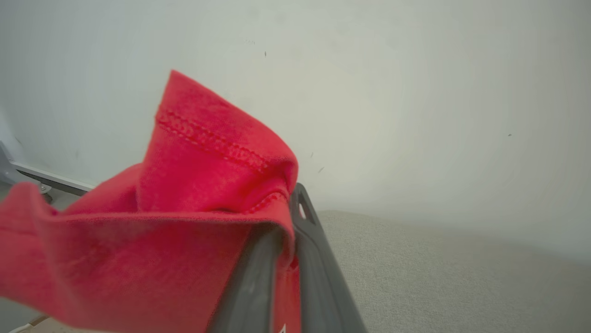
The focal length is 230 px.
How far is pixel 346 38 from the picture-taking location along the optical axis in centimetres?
43.2

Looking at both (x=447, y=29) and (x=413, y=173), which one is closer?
(x=447, y=29)

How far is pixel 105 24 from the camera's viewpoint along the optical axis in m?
0.53

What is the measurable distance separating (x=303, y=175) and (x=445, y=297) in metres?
0.40

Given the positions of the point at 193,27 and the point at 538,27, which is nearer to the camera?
the point at 538,27

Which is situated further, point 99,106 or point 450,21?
point 99,106

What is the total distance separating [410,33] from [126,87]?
2.329 feet

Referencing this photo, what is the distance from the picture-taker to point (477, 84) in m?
0.41

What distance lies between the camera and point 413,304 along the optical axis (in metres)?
0.29

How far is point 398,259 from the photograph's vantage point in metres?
0.36

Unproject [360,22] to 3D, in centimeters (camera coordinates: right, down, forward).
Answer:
(11.9, -30.0, 41.2)

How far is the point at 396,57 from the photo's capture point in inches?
16.77

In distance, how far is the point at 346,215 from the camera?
1.517 ft

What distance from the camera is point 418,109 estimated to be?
0.46 metres

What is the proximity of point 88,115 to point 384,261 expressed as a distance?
34.71 inches

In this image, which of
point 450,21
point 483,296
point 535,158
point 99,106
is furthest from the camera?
point 99,106

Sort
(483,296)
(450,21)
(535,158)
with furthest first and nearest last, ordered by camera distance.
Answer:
(535,158) → (450,21) → (483,296)

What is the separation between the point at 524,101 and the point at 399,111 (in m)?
0.23

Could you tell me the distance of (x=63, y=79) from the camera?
60.5 cm

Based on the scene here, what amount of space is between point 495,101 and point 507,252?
28.9 cm

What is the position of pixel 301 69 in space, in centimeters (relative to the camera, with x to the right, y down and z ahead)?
(0.9, -24.4, 47.9)

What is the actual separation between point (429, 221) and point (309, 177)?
33.5cm

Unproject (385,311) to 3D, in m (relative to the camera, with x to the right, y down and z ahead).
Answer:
(0.115, 0.166, 0.285)
